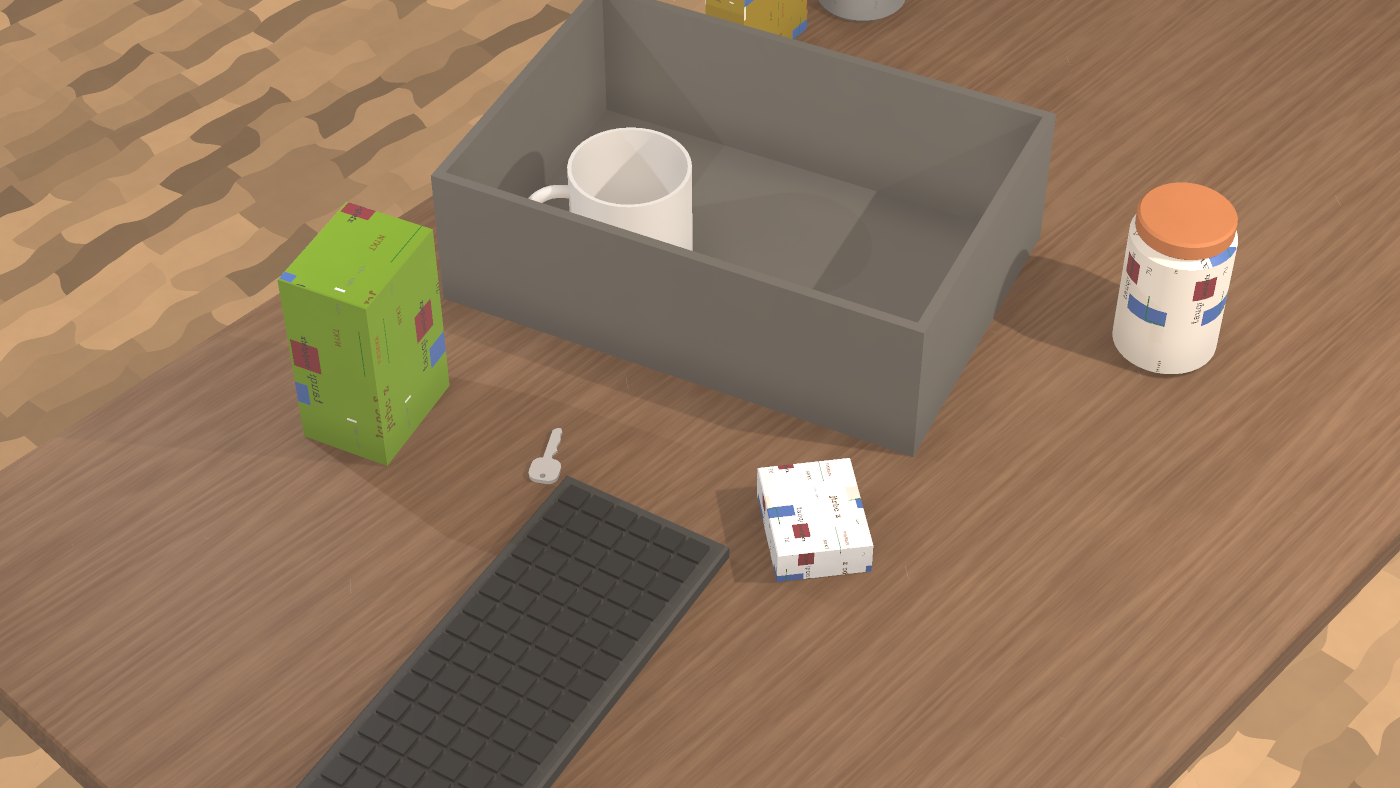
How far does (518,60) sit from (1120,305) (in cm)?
172.0

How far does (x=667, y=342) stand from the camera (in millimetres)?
1717

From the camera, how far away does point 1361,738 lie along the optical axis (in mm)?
2485

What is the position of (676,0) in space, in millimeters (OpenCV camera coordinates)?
(-33, -560, 3405)

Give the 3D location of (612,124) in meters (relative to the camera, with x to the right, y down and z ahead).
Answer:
(-0.071, -0.219, 1.940)

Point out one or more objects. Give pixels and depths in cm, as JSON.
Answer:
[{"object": "keyboard", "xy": [529, 651], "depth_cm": 153.7}]

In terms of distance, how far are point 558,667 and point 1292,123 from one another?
2.658ft

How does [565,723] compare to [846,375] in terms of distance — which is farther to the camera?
[846,375]

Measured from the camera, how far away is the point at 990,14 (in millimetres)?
2050

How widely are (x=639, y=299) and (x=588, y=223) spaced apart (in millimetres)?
68

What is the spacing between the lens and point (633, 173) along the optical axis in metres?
1.824

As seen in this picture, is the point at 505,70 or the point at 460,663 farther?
the point at 505,70

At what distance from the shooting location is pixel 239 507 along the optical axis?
5.408ft

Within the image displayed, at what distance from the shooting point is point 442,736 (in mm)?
1489

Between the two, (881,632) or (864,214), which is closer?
(881,632)

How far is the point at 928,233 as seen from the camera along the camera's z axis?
184.5 centimetres

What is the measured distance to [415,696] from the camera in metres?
1.511

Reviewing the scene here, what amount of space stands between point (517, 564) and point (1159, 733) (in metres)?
0.431
